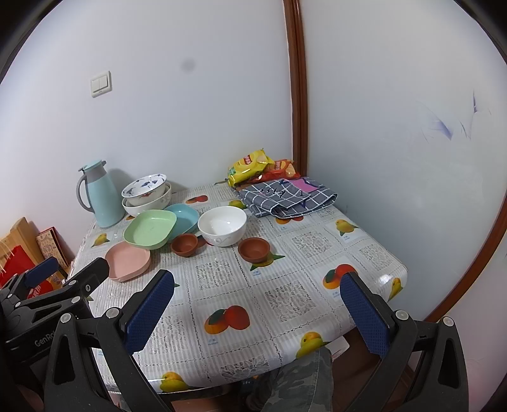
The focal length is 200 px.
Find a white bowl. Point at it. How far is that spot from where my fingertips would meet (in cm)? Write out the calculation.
Where the fingertips would meet: at (259, 269), depth: about 12.9 cm
White bowl: at (222, 226), depth: about 51.6 cm
Forward = object depth - fingertip depth = 51.6 - 12.9 = 38.7 cm
Right of the fingertips: about -9.5 cm
Down from the fingertips: about -0.8 cm
Distance = sqrt(forward^2 + right^2 + down^2) = sqrt(38.7^2 + (-9.5)^2 + (-0.8)^2) = 39.9 cm
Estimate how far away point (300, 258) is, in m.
0.432
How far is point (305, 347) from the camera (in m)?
0.271
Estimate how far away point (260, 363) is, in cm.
24.9
